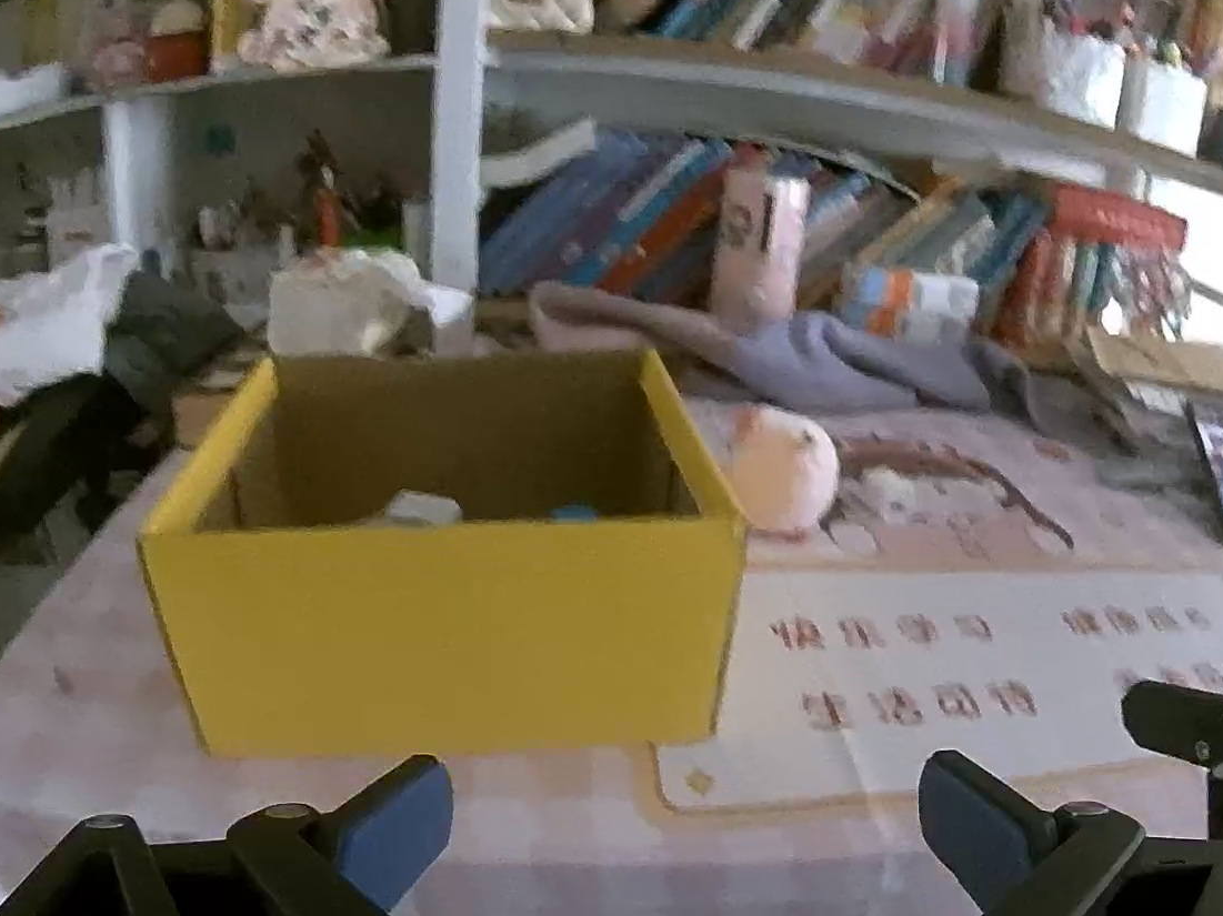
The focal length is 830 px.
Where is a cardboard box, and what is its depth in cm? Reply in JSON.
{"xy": [319, 632], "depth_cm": 30.6}
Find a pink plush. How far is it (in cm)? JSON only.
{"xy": [782, 462], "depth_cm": 51.8}
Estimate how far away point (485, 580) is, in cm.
30.9
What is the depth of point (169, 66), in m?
0.633
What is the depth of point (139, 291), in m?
0.652
